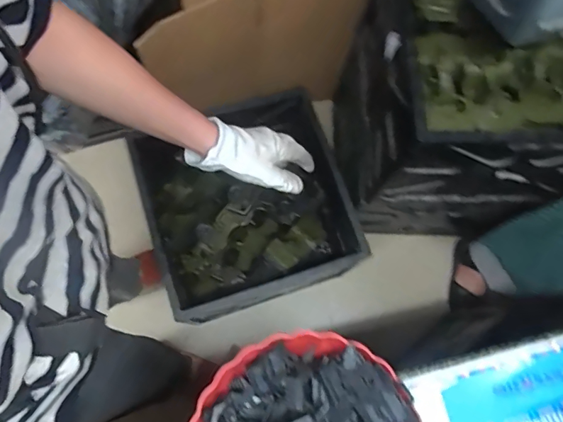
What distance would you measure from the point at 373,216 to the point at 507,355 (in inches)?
23.96

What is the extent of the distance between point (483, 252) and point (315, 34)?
743 millimetres

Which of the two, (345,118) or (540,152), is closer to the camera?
(540,152)

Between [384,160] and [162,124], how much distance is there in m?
0.53

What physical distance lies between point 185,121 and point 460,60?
481 millimetres

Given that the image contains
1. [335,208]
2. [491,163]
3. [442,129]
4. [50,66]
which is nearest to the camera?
[50,66]

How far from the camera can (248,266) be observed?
109.9 cm

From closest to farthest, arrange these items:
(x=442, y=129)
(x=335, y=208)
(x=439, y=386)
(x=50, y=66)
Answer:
(x=50, y=66)
(x=439, y=386)
(x=442, y=129)
(x=335, y=208)

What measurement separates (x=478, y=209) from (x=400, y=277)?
35.4cm

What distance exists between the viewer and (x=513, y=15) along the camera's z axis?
24.28 inches

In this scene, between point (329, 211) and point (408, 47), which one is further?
point (329, 211)

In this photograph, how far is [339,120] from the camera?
1244 millimetres

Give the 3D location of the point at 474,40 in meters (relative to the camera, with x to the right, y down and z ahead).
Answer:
(0.325, -0.288, 0.759)

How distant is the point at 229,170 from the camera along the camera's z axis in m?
0.51

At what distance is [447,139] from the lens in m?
0.67

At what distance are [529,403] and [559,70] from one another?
52.9 cm

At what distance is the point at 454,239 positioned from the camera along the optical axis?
4.240 feet

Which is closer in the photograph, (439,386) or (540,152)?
(439,386)

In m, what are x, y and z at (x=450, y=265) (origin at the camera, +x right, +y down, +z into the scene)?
(0.480, 0.154, 1.282)

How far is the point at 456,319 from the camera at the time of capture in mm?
1155

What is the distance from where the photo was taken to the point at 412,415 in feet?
1.55

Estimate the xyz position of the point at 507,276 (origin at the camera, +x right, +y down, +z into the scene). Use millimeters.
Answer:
(520, 151, 1038)

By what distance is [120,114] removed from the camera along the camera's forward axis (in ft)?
1.49
